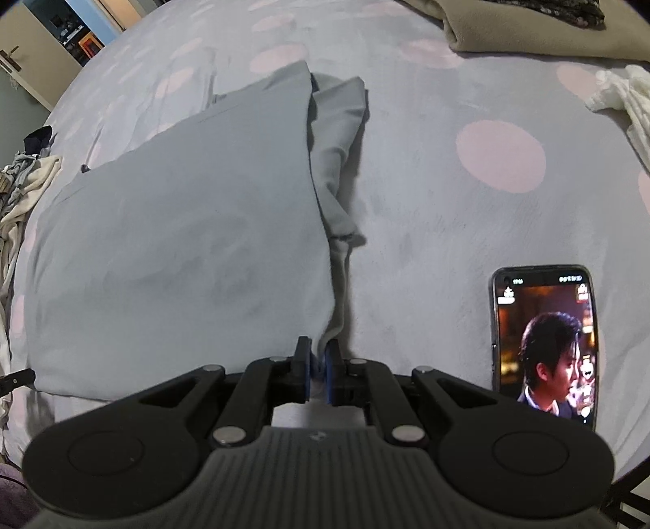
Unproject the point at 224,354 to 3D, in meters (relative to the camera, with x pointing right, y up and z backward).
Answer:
(-0.058, -0.050, -0.177)

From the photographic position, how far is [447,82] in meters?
0.212

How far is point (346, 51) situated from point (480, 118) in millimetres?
167

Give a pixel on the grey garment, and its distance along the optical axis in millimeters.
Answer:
(183,243), 215 millimeters

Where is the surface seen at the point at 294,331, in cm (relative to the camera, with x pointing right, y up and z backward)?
(-1.3, -3.2, -16.3)

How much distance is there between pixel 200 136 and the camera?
256 mm

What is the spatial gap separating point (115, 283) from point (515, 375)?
29.8 cm

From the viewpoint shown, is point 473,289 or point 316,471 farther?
point 473,289

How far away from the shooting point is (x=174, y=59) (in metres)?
0.400

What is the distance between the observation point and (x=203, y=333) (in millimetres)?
188

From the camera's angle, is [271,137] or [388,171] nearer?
[388,171]

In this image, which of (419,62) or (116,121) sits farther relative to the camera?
(116,121)

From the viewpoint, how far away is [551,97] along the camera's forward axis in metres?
0.180

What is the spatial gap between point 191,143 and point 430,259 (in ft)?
0.783

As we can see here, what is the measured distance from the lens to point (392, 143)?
0.202 metres

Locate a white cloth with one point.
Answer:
(626, 97)

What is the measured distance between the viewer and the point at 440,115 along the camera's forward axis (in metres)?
0.201

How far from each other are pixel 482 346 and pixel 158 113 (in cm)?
42.7

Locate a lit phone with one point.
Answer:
(544, 346)

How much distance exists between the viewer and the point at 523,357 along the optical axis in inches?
5.08
